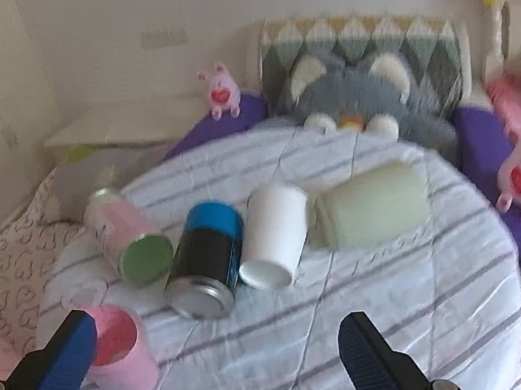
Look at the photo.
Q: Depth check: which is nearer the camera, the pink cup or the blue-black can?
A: Comparing how far the pink cup and the blue-black can are from the camera, the nearer is the pink cup.
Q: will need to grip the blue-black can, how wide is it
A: Side to side, the width of the blue-black can is about 61 mm.
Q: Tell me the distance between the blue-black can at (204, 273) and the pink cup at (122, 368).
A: The direct distance between the blue-black can at (204, 273) and the pink cup at (122, 368) works out to 108 mm.
